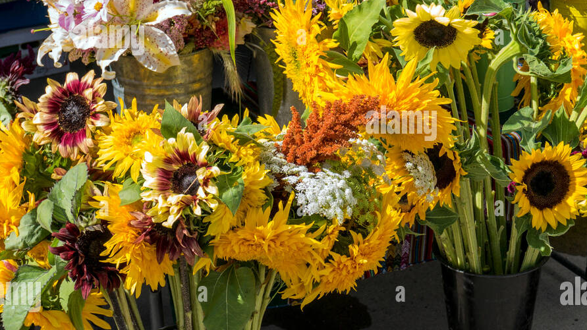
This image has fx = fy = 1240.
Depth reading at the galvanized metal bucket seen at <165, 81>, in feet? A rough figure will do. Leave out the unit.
8
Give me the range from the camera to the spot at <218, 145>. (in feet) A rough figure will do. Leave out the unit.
6
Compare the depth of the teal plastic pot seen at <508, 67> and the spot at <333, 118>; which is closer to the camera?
spot at <333, 118>
